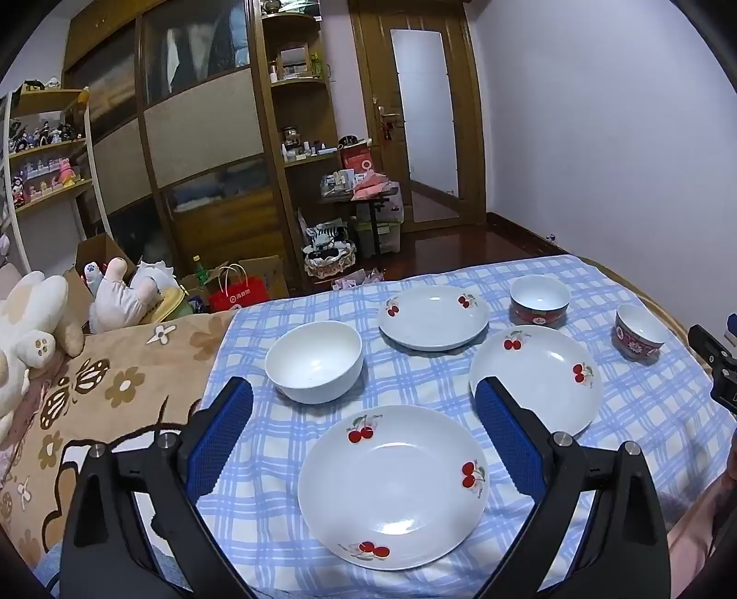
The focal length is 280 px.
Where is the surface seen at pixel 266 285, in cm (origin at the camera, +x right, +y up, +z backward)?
(-43.9, 6.4, -122.0)

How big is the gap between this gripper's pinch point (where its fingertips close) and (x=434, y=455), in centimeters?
20.4

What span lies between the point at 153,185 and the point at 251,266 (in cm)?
75.3

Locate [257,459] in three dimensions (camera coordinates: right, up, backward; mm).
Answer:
(-123, -183, -273)

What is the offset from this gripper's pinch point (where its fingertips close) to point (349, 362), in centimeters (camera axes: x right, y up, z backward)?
(-2.2, -5.5, -27.1)

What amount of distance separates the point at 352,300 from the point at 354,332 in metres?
0.167

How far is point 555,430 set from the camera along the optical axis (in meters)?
0.247

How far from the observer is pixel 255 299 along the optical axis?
43.37 inches

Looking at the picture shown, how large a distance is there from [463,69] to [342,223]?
1.578 m

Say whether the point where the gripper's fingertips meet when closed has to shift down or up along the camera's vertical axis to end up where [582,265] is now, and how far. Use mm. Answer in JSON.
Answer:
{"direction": "up", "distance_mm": 122}

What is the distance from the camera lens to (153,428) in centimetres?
32.4

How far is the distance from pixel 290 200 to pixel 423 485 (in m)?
1.361

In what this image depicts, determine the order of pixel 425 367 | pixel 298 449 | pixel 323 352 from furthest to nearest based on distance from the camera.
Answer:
pixel 323 352 > pixel 425 367 > pixel 298 449

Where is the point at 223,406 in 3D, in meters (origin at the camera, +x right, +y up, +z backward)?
(-0.048, -0.036, -0.084)

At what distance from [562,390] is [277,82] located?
1533mm

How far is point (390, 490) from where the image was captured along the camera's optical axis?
0.243m

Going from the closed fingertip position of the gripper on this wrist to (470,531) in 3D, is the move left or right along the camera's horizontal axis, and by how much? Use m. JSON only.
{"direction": "right", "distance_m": 0.094}

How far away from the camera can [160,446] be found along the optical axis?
0.190 feet

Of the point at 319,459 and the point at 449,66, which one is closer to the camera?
the point at 319,459

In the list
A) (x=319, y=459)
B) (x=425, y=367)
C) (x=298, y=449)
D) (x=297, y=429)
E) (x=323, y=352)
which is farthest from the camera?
(x=323, y=352)

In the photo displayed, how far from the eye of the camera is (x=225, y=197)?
4.425ft

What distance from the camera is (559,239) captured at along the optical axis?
1445 mm

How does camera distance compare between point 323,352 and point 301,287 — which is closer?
point 323,352

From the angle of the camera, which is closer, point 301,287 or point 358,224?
point 301,287

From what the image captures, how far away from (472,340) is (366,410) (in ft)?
0.669

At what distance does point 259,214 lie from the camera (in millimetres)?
1389

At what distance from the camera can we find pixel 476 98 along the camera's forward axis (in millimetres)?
1666
